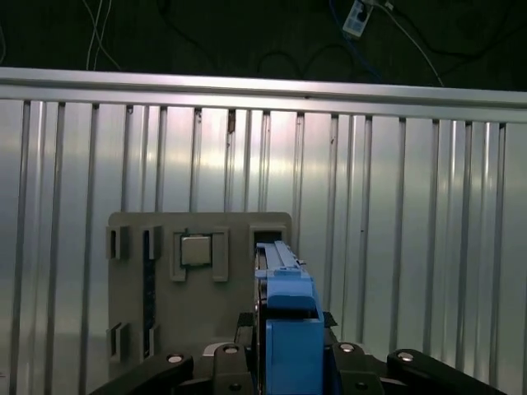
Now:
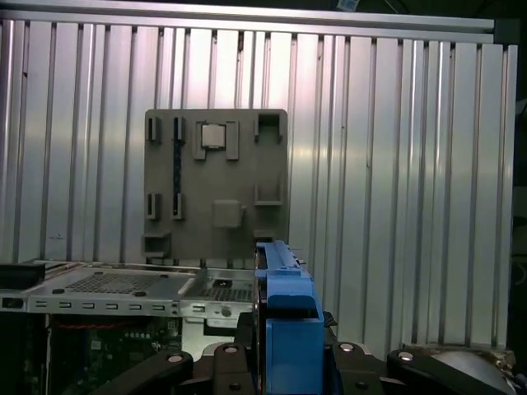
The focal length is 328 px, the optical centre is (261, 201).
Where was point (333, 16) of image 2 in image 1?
[350, 90]
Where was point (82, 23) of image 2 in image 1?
[29, 100]
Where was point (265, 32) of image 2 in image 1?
[263, 110]
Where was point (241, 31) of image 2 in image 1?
[232, 109]
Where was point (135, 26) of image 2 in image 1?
[96, 104]
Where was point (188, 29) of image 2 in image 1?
[164, 106]
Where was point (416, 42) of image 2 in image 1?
[455, 123]
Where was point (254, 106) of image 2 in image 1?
[249, 206]
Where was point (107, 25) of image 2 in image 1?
[61, 102]
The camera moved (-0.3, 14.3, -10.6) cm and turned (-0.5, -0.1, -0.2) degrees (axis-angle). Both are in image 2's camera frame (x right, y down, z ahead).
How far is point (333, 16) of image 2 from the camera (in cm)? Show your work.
In image 1: (350, 90)
Lens distortion: small
Corrected for the turn = (350, 90) rotated by (0.5, 0.1, 0.2) degrees = (351, 87)
Shift in y = 87 - 16 = 71 px
Pixels from centre = 87 - 201 = -114 px
Depth = (focal length × move down - pixels from centre × move ahead) / shift = (328 × 14.3 - (-114) × (-10.6)) / 71 = (4690.4 - 1208.4) / 71 = 3482 / 71 = 49.0 cm
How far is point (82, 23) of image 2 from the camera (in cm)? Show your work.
In image 1: (29, 100)
Lens distortion: small
Corrected for the turn = (29, 100) rotated by (0.5, 0.1, 0.2) degrees = (30, 96)
Shift in y = 96 - 23 = 73 px
Pixels from centre = 96 - 201 = -105 px
Depth = (focal length × move down - pixels from centre × move ahead) / shift = (328 × 14.3 - (-105) × (-10.6)) / 73 = (4690.4 - 1113) / 73 = 3577.4 / 73 = 49.0 cm
